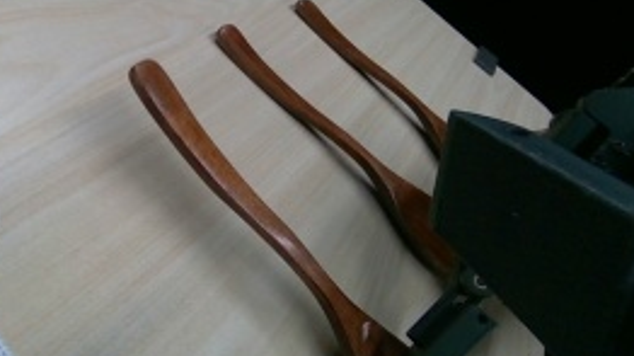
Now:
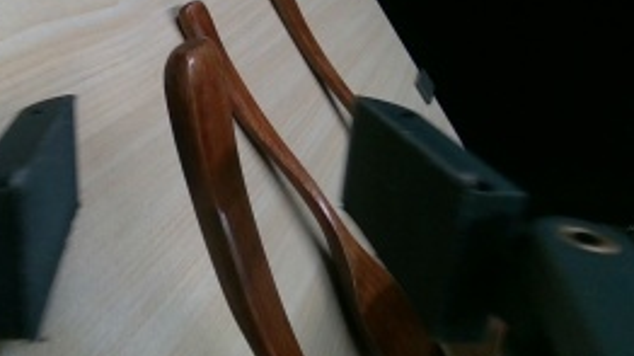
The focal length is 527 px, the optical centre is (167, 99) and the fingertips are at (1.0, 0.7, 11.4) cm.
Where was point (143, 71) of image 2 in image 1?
[194, 76]
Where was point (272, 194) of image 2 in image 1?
[314, 150]
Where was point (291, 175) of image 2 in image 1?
[334, 137]
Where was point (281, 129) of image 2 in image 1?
[319, 105]
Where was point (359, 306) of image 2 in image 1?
[407, 224]
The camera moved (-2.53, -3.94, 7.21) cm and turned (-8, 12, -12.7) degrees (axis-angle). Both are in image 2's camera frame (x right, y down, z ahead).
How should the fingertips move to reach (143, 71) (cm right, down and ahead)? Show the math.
In image 1: (194, 76)
Lens distortion: small
Without the rotation = (194, 76) rotated by (8, -12, 12.7) degrees = (96, -5)
Shift in y = -5 - 71 = -76 px
Pixels from centre = -5 - 99 = -104 px
Depth = (focal length · move down - pixels from centre · move ahead) / shift = (527 · (-3.94) - (-104) · 7.21) / (-76) = (-2076.38 - (-749.84)) / (-76) = -1326.54 / (-76) = 17.5 cm
Right of the camera = (x - centre x) · depth / focal length = (143 - 167) · 17.5 / 527 = -0.8 cm
Down from the camera = (y - centre y) · depth / focal length = (71 - 99) · 17.5 / 527 = -0.9 cm
From the fingertips = (right, down, depth) - fingertips = (-0.8, -0.9, 17.5) - (1.0, 0.7, 11.4) = (-1.8, -1.6, 6.1) cm
Is that point where the fingertips would close? no
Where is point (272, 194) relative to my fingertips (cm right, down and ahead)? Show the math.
In image 1: (314, 150)
Lens distortion: small
Without the rotation = (314, 150) rotated by (8, -12, 12.7) degrees = (194, 94)
Shift in y = 94 - 194 = -100 px
Pixels from centre = 94 - 99 = -5 px
Depth = (focal length · move down - pixels from centre · move ahead) / shift = (527 · (-3.94) - (-5) · 7.21) / (-100) = (-2076.38 - (-36.05)) / (-100) = -2040.33 / (-100) = 20.4 cm
Right of the camera = (x - centre x) · depth / focal length = (272 - 167) · 20.4 / 527 = 4.1 cm
Down from the camera = (y - centre y) · depth / focal length = (194 - 99) · 20.4 / 527 = 3.7 cm
From the fingertips = (right, down, depth) - fingertips = (4.1, 3.7, 20.4) - (1.0, 0.7, 11.4) = (3.1, 3.0, 9.0) cm
Is that point where the fingertips would close? no
